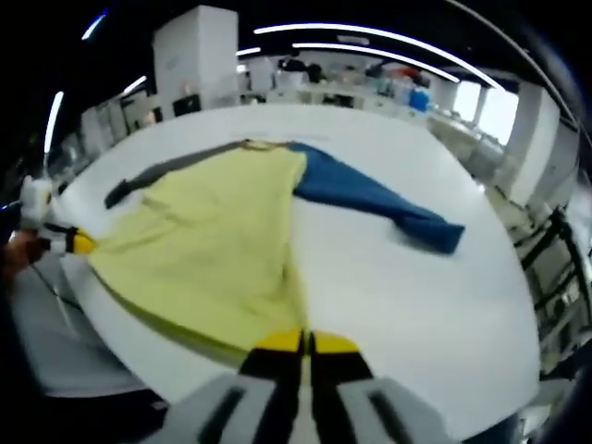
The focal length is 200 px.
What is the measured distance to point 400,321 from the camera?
155 millimetres

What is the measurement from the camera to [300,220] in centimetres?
24.2

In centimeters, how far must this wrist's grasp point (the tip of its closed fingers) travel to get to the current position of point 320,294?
4.9

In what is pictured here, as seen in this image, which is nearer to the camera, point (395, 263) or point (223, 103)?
point (395, 263)

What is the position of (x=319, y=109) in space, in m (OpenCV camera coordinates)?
(0.080, -0.628, 0.776)

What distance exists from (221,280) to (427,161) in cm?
54.9

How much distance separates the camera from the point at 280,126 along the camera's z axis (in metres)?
0.544

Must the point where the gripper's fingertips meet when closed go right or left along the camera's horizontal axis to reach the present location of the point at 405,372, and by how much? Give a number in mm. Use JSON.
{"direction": "right", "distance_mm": 77}

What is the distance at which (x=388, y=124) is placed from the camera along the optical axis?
26.10 inches

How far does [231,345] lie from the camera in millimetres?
115

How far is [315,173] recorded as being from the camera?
31.0cm

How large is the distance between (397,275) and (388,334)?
68 mm

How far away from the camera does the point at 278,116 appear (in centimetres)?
65.8

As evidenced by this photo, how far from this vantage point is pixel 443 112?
10.897ft

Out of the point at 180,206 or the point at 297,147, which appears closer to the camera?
the point at 180,206

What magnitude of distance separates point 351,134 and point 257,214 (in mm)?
440

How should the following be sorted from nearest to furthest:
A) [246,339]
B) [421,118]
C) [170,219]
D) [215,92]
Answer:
1. [246,339]
2. [170,219]
3. [421,118]
4. [215,92]

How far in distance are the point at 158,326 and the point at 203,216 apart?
0.476 feet

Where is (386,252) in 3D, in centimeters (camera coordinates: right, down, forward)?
(9.6, 1.5, 21.0)

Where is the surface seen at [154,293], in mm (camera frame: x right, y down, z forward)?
(-138, 50, 138)

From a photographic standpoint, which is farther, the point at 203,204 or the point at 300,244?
the point at 203,204

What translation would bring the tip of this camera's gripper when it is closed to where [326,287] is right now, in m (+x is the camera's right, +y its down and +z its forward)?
(0.011, -0.010, 0.054)

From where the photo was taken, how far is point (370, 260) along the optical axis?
0.203 m

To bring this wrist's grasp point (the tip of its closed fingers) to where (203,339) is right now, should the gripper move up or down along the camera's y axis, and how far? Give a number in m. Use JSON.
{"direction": "down", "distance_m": 0.023}

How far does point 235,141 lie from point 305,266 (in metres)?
0.440

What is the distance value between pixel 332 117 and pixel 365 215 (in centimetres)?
59.7

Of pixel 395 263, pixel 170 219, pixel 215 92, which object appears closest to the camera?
pixel 395 263
